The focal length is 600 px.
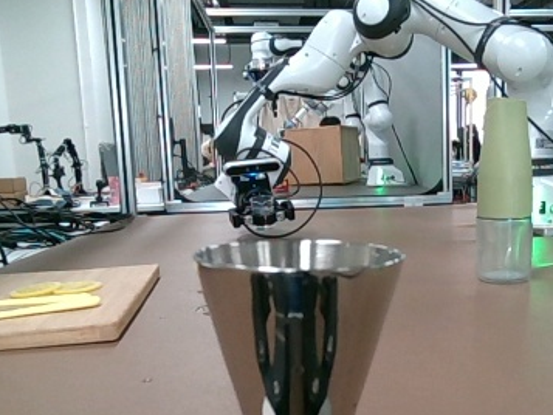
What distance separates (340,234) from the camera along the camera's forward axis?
4.186ft

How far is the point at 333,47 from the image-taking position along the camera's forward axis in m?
1.369

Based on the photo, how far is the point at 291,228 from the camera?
57.54 inches

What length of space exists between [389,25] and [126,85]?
0.922m

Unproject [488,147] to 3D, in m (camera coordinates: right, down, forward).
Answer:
(0.272, -0.077, 0.754)

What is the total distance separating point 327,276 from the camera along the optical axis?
0.116 metres

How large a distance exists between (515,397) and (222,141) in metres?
1.078

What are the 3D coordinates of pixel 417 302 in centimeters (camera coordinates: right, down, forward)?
(16.0, 10.8, 66.5)

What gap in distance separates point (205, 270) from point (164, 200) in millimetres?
2444

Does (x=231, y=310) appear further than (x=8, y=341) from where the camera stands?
No

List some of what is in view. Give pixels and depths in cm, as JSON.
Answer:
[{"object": "metal cup", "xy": [298, 346], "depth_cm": 11.7}]

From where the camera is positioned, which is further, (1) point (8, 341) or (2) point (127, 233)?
(2) point (127, 233)

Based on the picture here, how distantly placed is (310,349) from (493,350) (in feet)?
1.391

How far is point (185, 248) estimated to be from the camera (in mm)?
1193

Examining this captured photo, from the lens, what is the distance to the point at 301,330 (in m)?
0.116

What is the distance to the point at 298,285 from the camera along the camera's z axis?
115 millimetres

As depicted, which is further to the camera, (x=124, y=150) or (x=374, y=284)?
(x=124, y=150)

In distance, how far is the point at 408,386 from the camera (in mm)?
424
